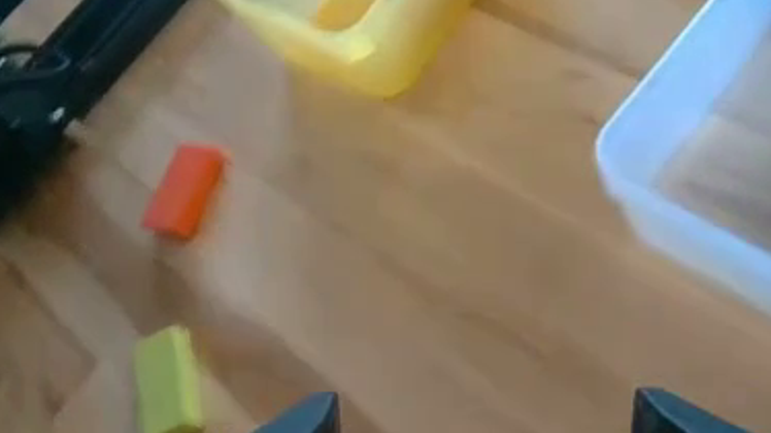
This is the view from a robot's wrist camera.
Q1. checking depth order, the red-orange block at x=194, y=176 or the yellow bin nearer the camera?
A1. the yellow bin

Q2. Could you work out the distance between the red-orange block at x=194, y=176 and the yellow bin at x=396, y=13 in metres?
A2. about 0.16m

Q3. 0.046m of clearance, enough for the red-orange block at x=194, y=176?
A3. yes

Q4. Guess the length of the red-orange block at x=194, y=176. Answer in metres.
A4. about 0.06m

